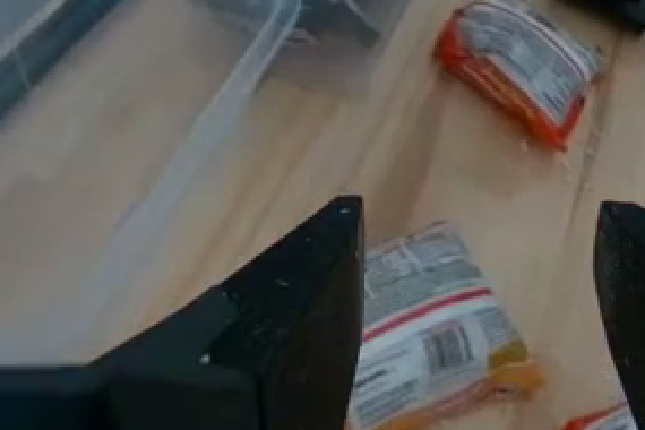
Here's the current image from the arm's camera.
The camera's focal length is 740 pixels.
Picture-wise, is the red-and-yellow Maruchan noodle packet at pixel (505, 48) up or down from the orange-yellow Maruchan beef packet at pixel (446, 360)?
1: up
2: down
1
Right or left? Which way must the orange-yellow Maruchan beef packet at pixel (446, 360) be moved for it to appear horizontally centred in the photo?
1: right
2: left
2
